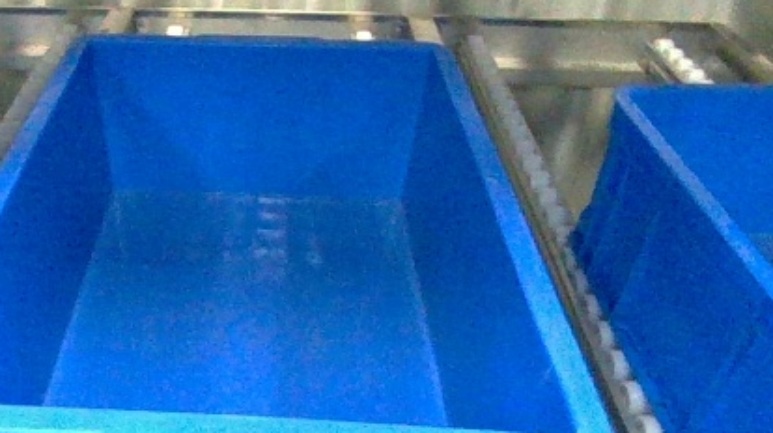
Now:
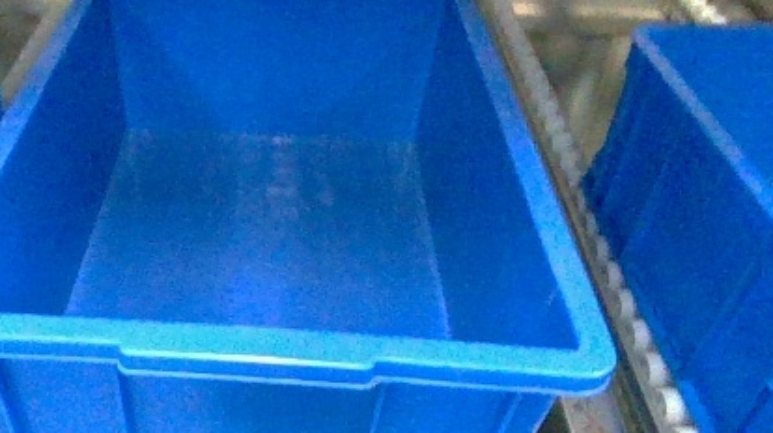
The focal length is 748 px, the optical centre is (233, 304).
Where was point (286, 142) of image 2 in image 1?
[273, 202]
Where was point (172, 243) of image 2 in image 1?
[159, 307]
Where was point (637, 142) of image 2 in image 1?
[624, 201]
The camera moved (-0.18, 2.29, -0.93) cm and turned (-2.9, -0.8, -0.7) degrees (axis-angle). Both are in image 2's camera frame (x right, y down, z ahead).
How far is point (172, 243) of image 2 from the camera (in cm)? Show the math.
Same point in image 1: (159, 307)
Lens distortion: small
Corrected for the turn = (159, 307) rotated by (2.9, 0.8, 0.7) degrees = (170, 268)
Disparity in y = 268 − 243 = 25 px
Pixels from centre = 268 − 304 = -36 px
Depth = (focal length × move down − pixels from centre × move ahead) ÷ disparity = (748 × 2.29 − (-36) × (-0.93)) ÷ 25 = (1712.92 − 33.48) ÷ 25 = 1679.44 ÷ 25 = 67.2 cm
